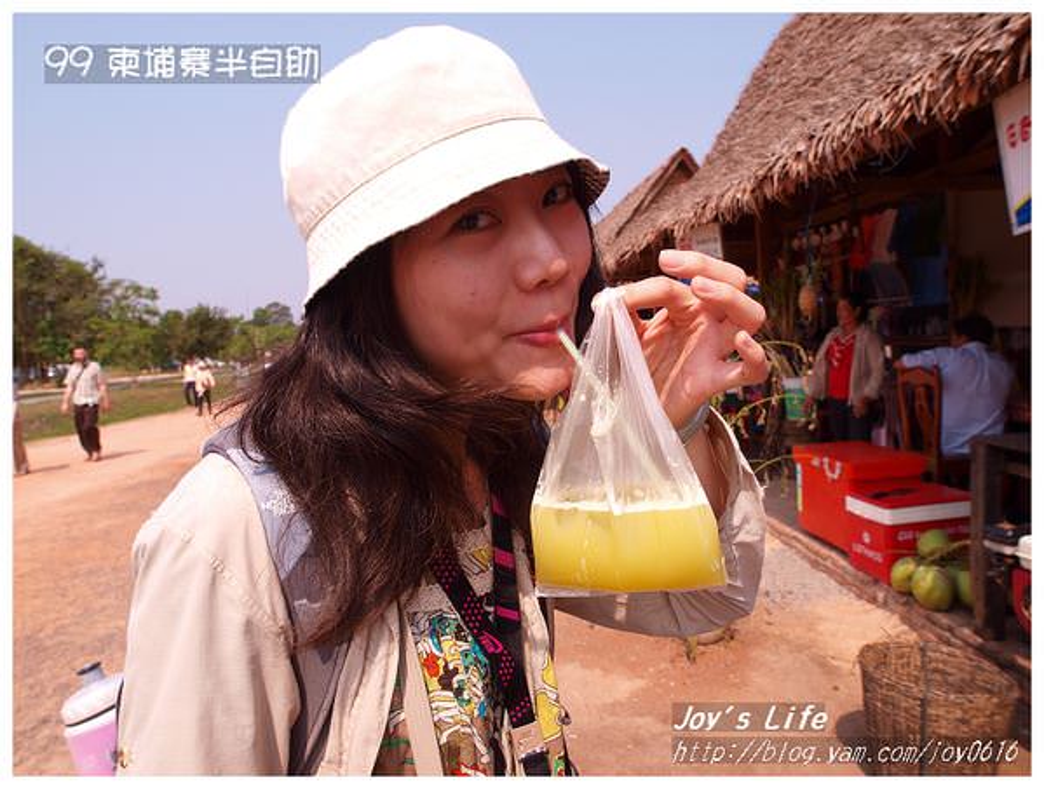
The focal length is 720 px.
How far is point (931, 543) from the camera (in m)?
4.117
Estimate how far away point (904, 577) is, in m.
4.145
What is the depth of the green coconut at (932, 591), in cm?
387.0
